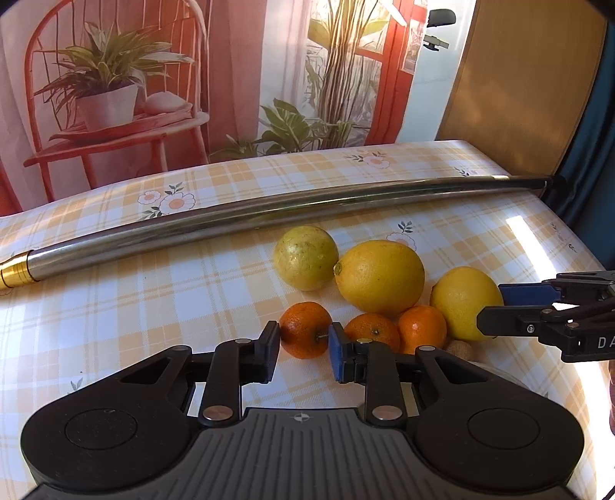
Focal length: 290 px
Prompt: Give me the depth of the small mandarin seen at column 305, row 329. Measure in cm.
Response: Depth: 14.6 centimetres.

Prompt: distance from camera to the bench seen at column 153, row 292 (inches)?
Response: About 7.8 inches from the camera.

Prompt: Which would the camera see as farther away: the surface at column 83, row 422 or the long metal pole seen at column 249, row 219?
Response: The long metal pole seen at column 249, row 219 is deeper.

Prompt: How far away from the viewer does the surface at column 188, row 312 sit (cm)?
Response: Estimated at 19.3 centimetres.

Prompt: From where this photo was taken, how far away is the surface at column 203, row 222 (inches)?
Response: 8.9 inches or so.

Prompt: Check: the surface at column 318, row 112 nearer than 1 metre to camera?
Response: Yes

